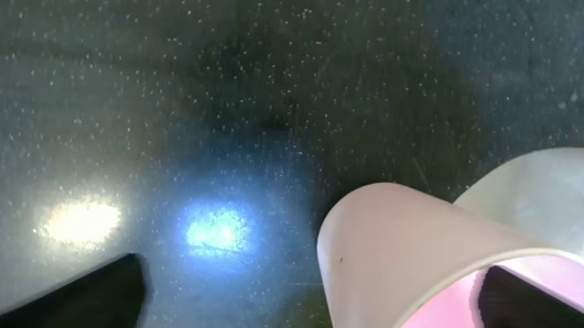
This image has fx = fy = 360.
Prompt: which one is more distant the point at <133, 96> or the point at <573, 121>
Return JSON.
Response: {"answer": "point at <573, 121>"}

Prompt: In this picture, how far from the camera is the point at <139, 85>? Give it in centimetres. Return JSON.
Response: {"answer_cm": 12.9}

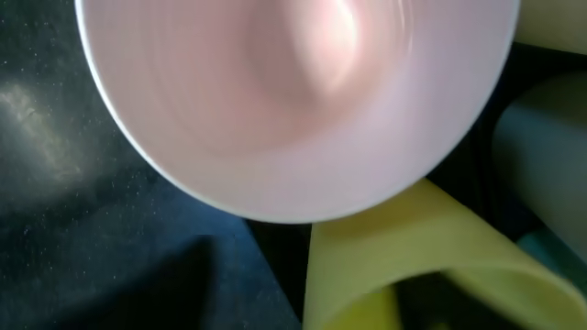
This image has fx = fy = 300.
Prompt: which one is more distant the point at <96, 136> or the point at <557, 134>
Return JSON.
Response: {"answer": "point at <96, 136>"}

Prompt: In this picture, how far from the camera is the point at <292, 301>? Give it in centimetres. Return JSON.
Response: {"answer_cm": 18.3}

